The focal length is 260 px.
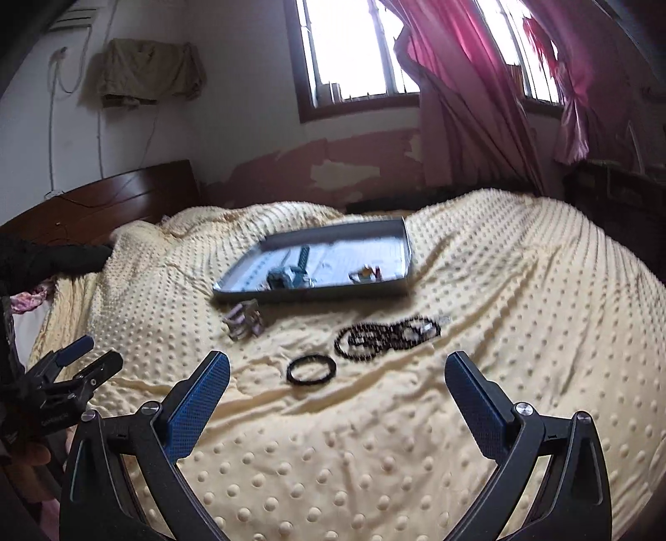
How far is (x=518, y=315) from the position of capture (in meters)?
0.244

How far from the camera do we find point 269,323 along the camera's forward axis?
362 mm

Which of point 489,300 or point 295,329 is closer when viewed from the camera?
point 489,300

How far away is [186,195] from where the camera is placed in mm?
1429

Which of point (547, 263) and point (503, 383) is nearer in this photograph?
point (503, 383)

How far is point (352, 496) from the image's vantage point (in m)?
0.127

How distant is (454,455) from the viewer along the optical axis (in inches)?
5.63

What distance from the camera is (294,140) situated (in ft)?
4.119

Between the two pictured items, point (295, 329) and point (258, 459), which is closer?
point (258, 459)

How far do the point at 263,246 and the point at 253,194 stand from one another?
1027 mm

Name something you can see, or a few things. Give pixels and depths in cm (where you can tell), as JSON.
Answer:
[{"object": "black ring bracelet", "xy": [311, 370]}, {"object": "black bead necklace", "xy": [386, 337]}, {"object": "purple hair clip", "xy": [246, 318], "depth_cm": 34.4}, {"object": "shallow grey tray", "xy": [233, 291], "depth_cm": 41.2}, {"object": "dark green watch", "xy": [291, 274]}]

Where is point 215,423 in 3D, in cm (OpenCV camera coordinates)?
(-10.8, 12.9, 18.9)

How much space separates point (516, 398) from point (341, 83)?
1552 millimetres

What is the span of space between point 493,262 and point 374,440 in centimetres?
31.9

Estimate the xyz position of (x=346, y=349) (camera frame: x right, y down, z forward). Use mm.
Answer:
(13, 77, 282)

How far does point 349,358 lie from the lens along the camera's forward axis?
263mm

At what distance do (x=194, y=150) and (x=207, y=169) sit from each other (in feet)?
0.646

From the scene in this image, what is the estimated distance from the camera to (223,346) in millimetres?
319
